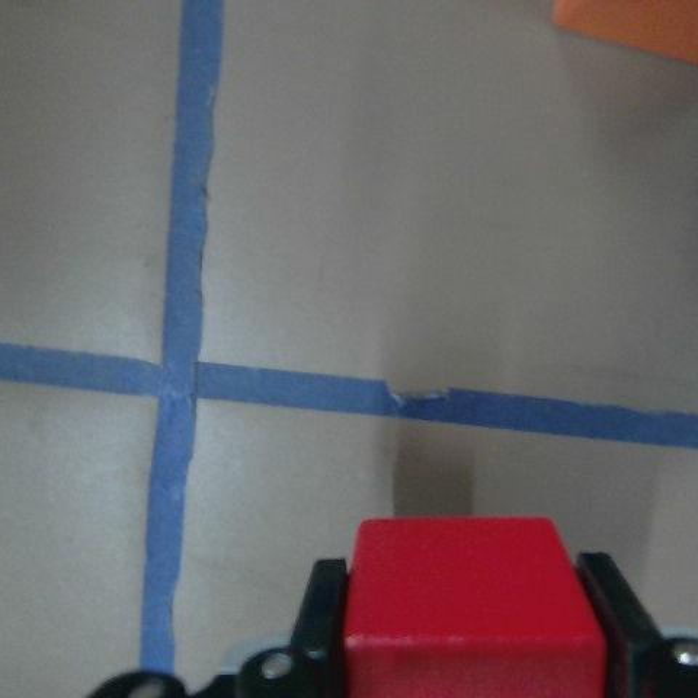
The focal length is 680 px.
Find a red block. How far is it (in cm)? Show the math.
Location: (467, 607)
Edge pixels: (348, 607), (591, 607)
Apparent span = 591 - 348 = 243 px
Actual span ≈ 4.6 cm
Distance = focal length * actual span / apparent span = 680 * 4.6 / 243 = 12.9 cm
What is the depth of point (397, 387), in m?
0.179
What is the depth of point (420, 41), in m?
0.162
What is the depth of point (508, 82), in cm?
16.4
